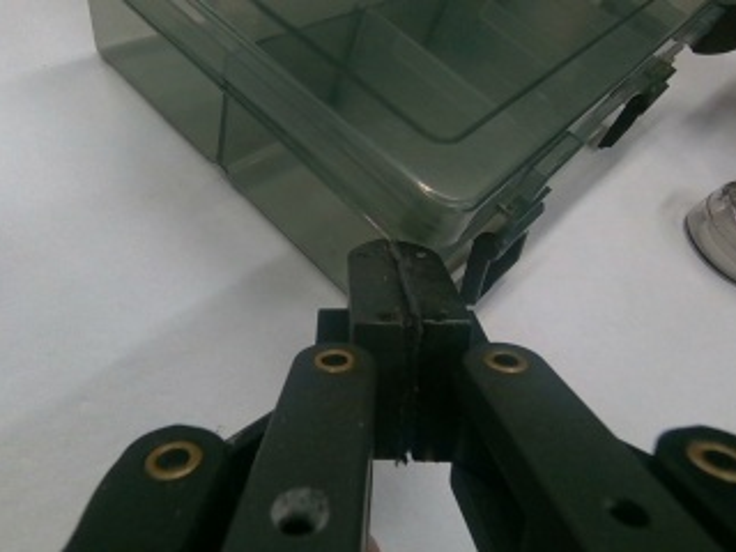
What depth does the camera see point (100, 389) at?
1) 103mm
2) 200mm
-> 1) 103mm
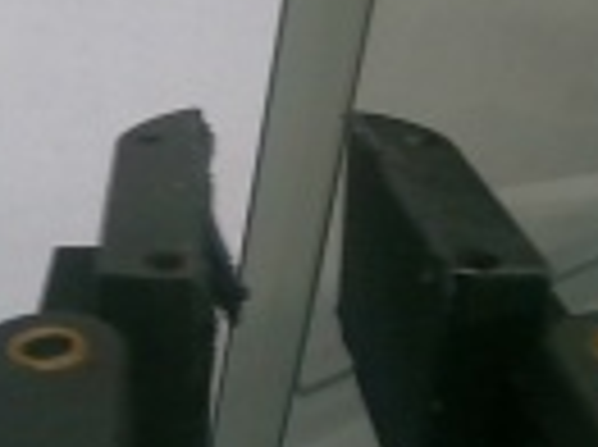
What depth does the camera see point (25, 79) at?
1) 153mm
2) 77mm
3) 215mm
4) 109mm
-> 3) 215mm
